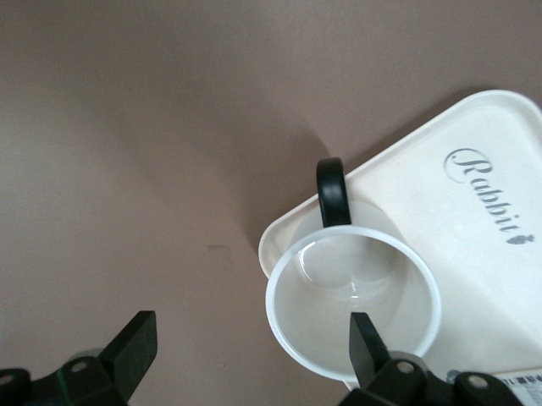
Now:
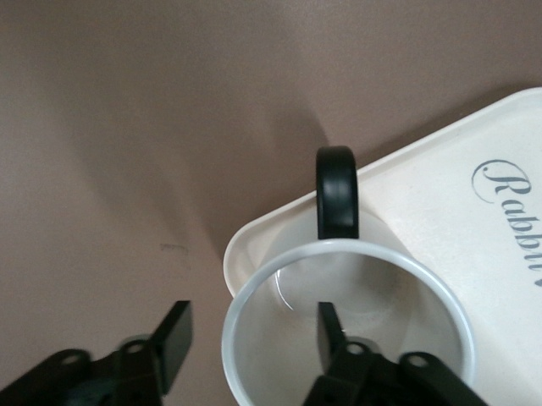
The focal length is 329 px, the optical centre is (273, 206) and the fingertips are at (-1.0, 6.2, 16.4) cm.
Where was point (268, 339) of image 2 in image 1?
[299, 306]
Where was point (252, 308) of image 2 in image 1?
[284, 285]
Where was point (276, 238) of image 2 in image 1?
[297, 229]
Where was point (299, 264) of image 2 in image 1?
[315, 247]
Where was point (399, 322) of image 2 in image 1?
[399, 284]
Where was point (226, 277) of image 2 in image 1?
[262, 264]
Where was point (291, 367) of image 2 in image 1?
[319, 325]
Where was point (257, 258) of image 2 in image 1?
[283, 247]
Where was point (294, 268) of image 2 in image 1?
[312, 251]
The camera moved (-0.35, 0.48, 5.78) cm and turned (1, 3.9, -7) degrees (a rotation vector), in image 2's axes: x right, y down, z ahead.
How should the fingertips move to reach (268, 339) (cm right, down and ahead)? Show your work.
In image 1: (299, 306)
Lens distortion: small
Without the rotation = (299, 306) rotated by (-1, -3.9, 7) degrees = (264, 313)
Shift in y = 313 − 339 = -26 px
Pixels from centre = 313 − 206 = 107 px
Depth = (focal length × move down − pixels from centre × move ahead) / shift = (329 × 0.48 − 107 × 5.78) / (-26) = (157.92 − 618.46) / (-26) = -460.54 / (-26) = 17.7 cm
Right of the camera = (x − centre x) × depth / focal length = (268 − 273) × 17.7 / 329 = -0.3 cm
Down from the camera = (y − centre y) × depth / focal length = (339 − 206) × 17.7 / 329 = 7.2 cm
Offset = (right, down, depth) − fingertips = (-0.3, 7.2, 17.7) − (-1.0, 6.2, 16.4) = (0.7, 1.0, 1.3) cm
Between the fingers? maybe
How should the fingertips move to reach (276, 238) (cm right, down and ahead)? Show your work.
In image 1: (297, 229)
Lens distortion: small
Without the rotation = (297, 229) rotated by (-1, -3.9, 7) degrees = (271, 236)
Shift in x = 271 − 276 = -5 px, too small to triangulate
Depth ≈ 20.0 cm
Right of the camera = (x − centre x) × depth / focal length = (276 − 273) × 20.0 / 329 = 0.2 cm
Down from the camera = (y − centre y) × depth / focal length = (238 − 206) × 20.0 / 329 = 1.9 cm
Offset = (right, down, depth) − fingertips = (0.2, 1.9, 20.0) − (-1.0, 6.2, 16.4) = (1.2, -4.3, 3.6) cm
Between the fingers? no
